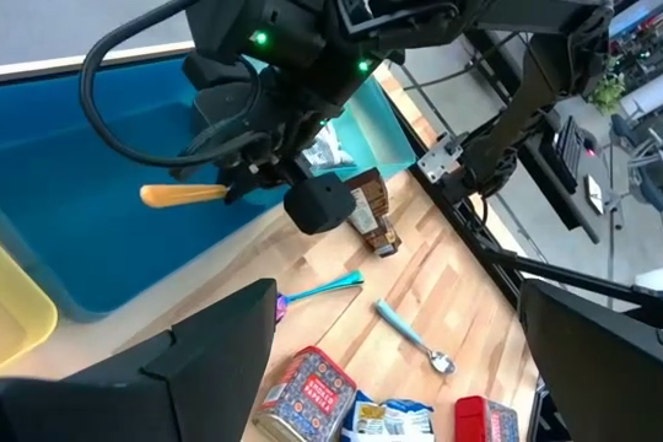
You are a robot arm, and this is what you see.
The approach-axis offset between the TCP and the handle at (186, 194) is 21cm.
The horizontal offset in the image from the tool tip to the handle at (186, 194) is 16cm left.
